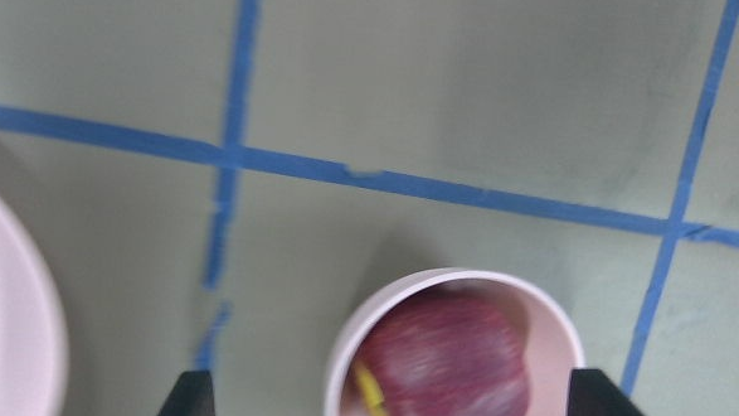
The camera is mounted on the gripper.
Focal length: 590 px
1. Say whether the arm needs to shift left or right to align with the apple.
right
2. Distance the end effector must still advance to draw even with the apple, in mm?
80
